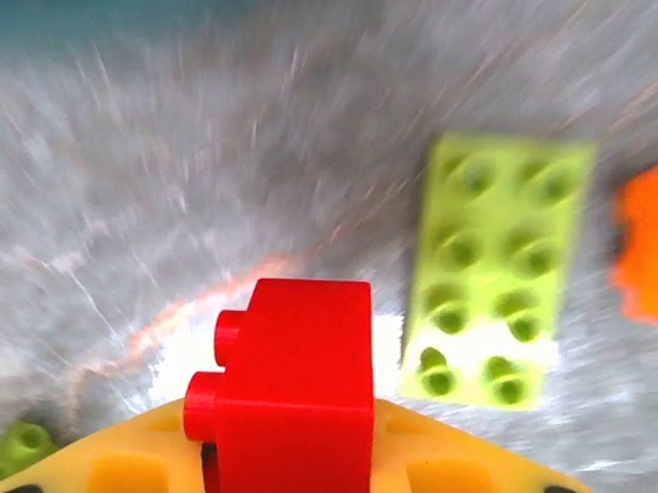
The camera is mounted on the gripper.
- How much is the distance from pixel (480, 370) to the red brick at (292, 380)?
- About 7.9 cm.
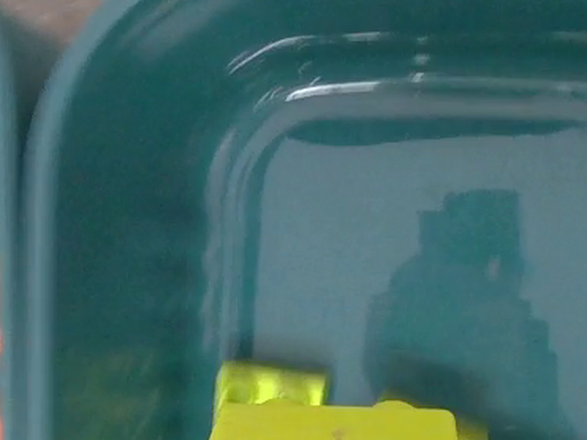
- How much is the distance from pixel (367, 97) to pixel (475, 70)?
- About 3.0 cm.
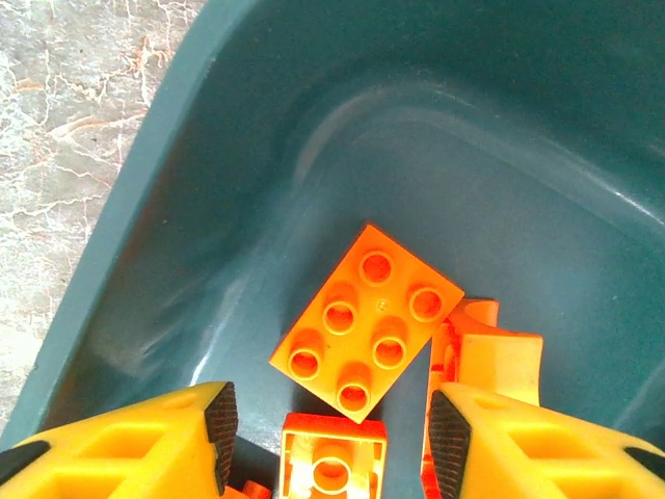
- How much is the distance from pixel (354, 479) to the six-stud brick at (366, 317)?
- About 5.3 cm.
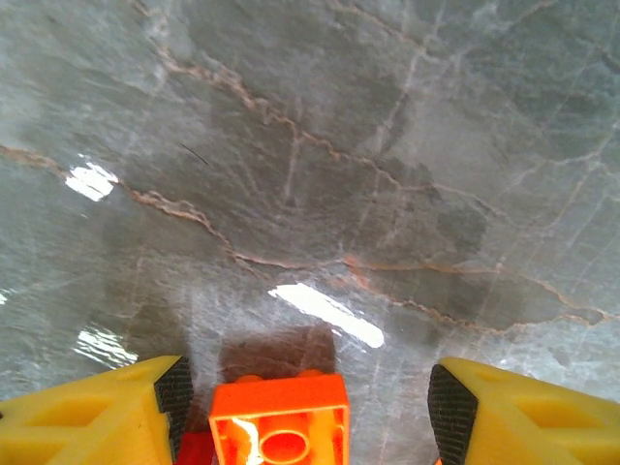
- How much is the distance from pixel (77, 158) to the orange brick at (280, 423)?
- About 7.2 cm.
